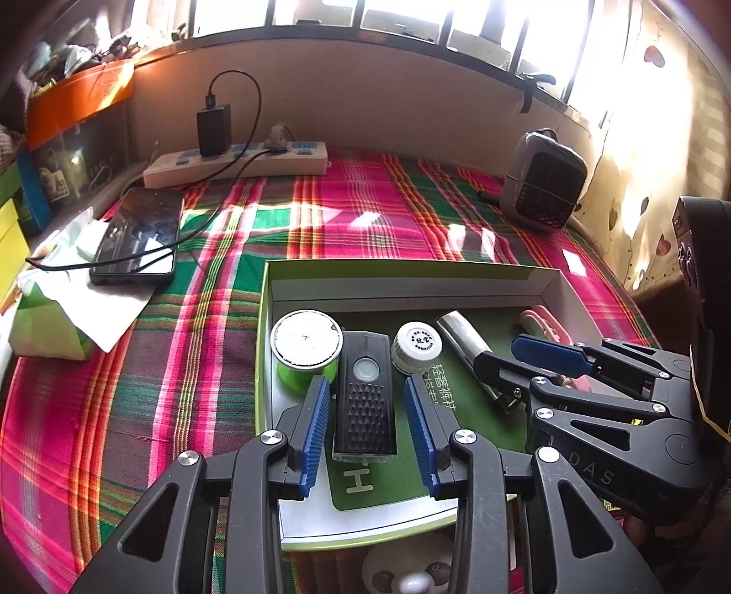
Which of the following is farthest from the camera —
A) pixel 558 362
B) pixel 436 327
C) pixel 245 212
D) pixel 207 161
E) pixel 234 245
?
pixel 207 161

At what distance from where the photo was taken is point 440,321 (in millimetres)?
183

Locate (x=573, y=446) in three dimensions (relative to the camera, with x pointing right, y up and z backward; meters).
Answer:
(0.070, -0.045, -0.067)

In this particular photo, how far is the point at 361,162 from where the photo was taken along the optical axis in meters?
0.379

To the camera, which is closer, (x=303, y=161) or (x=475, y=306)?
(x=475, y=306)

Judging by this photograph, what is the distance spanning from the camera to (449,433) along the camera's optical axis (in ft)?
0.263

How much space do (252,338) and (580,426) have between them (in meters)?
0.172

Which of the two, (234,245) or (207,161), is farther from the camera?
(207,161)

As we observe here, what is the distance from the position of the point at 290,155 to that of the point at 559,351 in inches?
13.60

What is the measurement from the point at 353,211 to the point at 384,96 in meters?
0.259

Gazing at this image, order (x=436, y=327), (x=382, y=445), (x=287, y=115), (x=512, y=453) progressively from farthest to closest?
(x=287, y=115) → (x=436, y=327) → (x=382, y=445) → (x=512, y=453)

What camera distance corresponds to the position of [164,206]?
0.220 m

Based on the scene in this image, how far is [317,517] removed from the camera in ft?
0.335

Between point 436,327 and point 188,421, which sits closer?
point 188,421

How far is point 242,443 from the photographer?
0.121m

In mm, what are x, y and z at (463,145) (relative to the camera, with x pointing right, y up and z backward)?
(178, 300, -424)

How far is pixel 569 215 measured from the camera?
1.016 ft

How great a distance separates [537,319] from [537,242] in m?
0.190

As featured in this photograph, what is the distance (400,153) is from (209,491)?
19.97 inches

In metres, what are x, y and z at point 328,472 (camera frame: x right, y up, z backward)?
(-0.017, -0.077, -0.118)

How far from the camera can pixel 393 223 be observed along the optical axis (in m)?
0.267

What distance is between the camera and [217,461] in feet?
0.231

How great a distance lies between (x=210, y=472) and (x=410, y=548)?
0.086 meters
